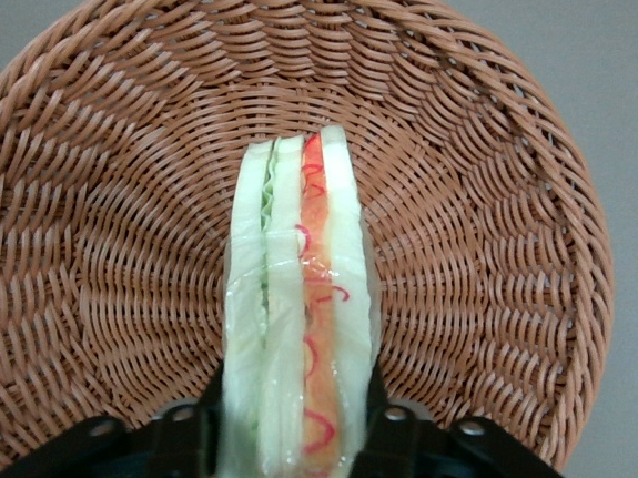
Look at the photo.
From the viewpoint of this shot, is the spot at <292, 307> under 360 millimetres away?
Yes
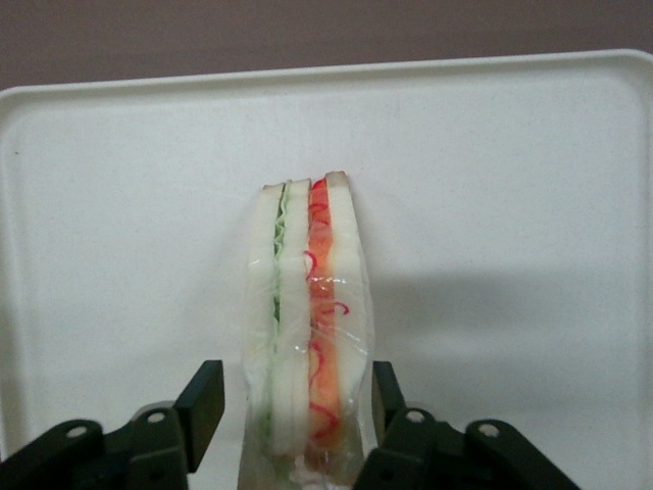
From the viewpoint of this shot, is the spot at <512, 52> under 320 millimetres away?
Yes
